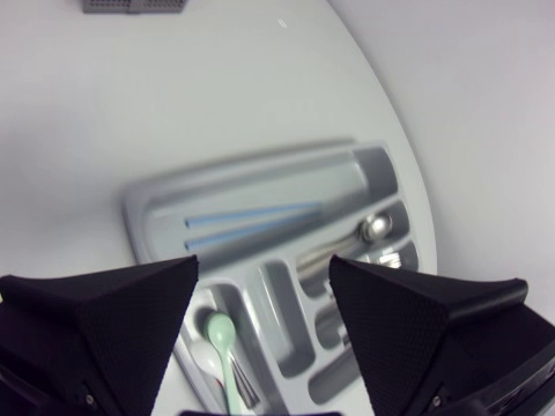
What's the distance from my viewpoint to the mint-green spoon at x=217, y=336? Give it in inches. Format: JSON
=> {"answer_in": 8.5}
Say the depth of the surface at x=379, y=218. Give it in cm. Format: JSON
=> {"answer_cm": 37.0}
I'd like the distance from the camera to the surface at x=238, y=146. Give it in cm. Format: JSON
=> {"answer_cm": 28.6}
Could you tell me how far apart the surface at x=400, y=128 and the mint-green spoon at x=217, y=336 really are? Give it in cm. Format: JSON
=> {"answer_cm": 57.1}
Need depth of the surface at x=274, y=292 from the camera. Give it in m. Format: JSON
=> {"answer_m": 0.252}
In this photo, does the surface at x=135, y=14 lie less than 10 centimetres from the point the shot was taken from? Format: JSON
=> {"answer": false}
